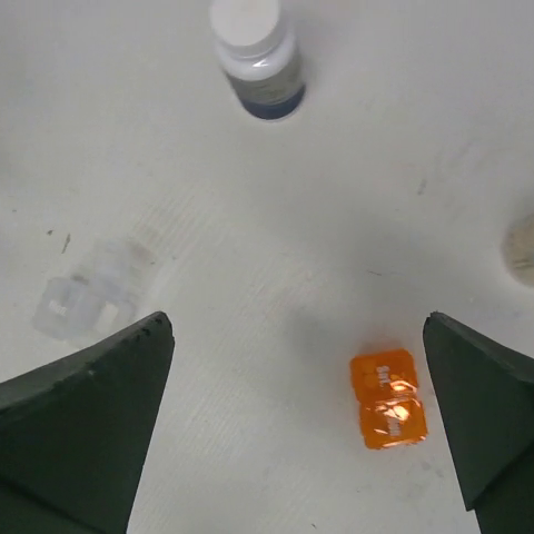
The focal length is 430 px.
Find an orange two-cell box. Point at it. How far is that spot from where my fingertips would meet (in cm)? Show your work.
Where the fingertips would meet: at (299, 321), depth ≈ 14.9 cm
Orange two-cell box: at (384, 377), depth ≈ 26.9 cm
Forward = object depth − fingertip depth = 26.9 − 14.9 = 12.0 cm
Right of the fingertips ≈ 5.2 cm
Down from the fingertips ≈ 4.9 cm
Distance = √(forward² + right² + down²) = √(12.0² + 5.2² + 4.9²) = 14.0 cm
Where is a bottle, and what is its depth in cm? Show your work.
Pixel: (258, 55)
Edge pixels: (221, 64), (297, 49)
Size in pixels = √((297 − 221)² + (64 − 49)²) = 77 px
Real size ≈ 4.6 cm
Distance from the camera = focal length × real size ÷ size in pixels = 430 × 4.6 ÷ 77 = 25.7 cm
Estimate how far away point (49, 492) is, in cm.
7.7
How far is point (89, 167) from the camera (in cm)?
32.9
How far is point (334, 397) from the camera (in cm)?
29.4
